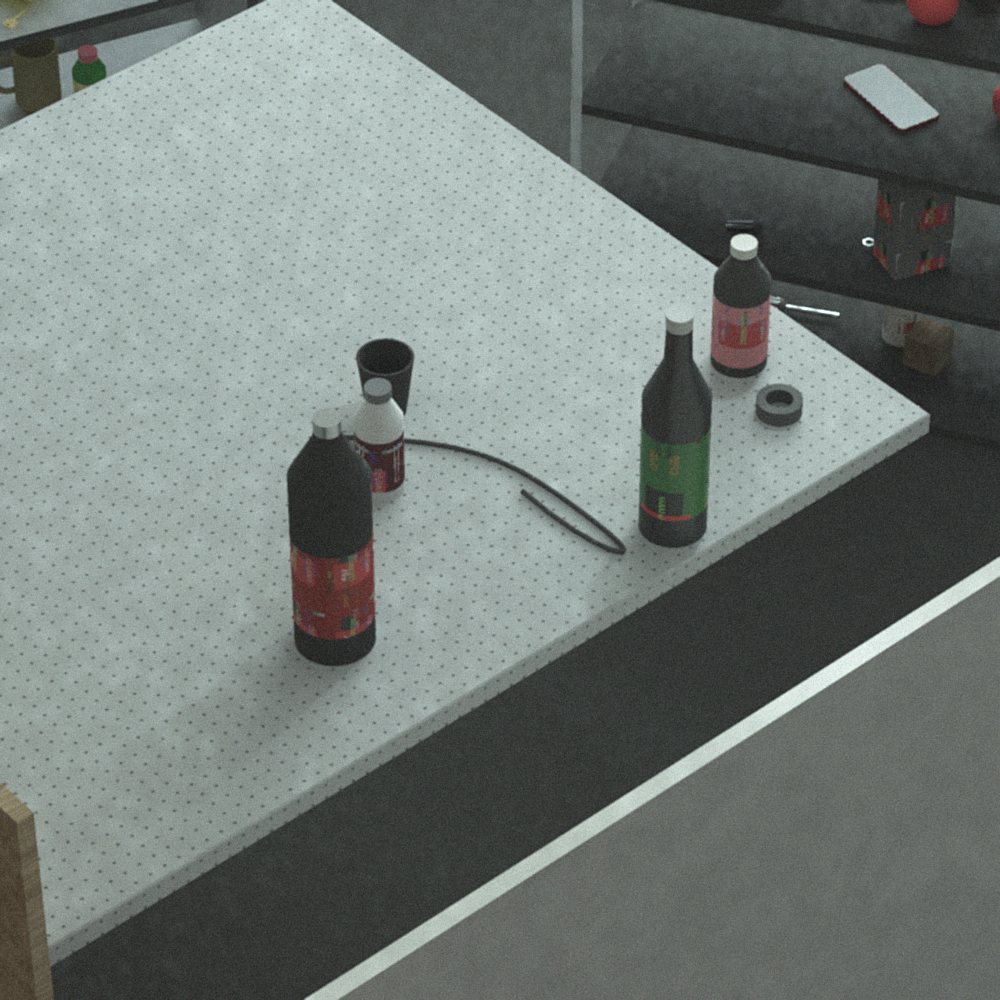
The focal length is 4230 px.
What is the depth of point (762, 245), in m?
5.870
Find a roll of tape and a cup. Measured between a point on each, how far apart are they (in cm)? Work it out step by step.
Roll of tape: at (781, 396), depth ≈ 480.9 cm
Cup: at (387, 366), depth ≈ 479.7 cm
Offset across the image ≈ 44.9 cm
Depth offset = 480.9 − 479.7 = 1.2 cm
Total distance = √(offset across the image² + depth offset²) = √(44.9² + 1.2²) = 44.9 cm
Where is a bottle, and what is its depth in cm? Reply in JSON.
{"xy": [381, 440], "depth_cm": 462.7}
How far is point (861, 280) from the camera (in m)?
5.812
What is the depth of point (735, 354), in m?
4.824
